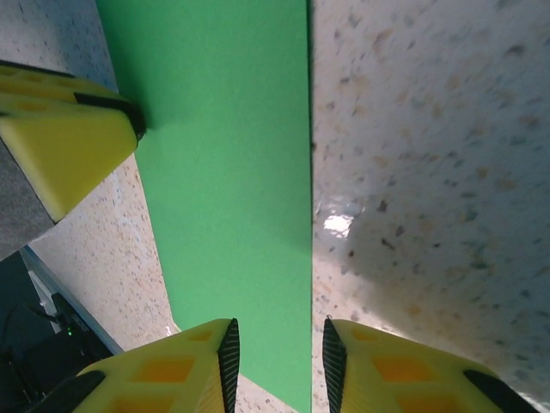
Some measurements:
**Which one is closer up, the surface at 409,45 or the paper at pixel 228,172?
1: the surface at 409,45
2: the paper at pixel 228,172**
1

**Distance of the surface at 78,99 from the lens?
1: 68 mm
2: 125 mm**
2

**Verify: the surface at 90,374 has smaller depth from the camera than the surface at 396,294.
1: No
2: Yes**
2

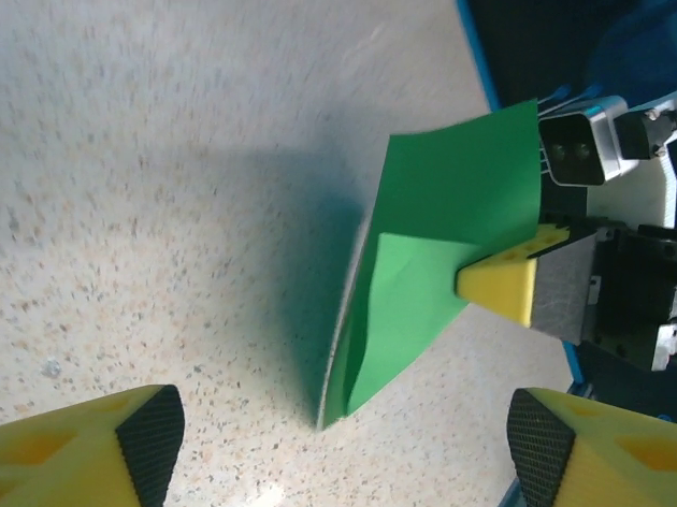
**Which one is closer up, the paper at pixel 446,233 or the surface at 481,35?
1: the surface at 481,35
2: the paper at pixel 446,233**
2

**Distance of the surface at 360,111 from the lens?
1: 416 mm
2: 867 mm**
1

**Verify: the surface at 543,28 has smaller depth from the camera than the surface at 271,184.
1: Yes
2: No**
2

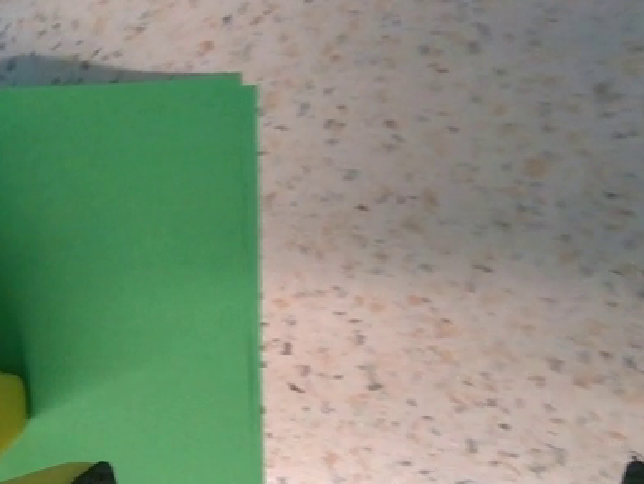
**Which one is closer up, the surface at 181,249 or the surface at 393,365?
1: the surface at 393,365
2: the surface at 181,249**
1

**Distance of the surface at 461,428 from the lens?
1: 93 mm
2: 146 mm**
2

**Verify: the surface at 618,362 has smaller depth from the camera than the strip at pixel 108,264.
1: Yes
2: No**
1

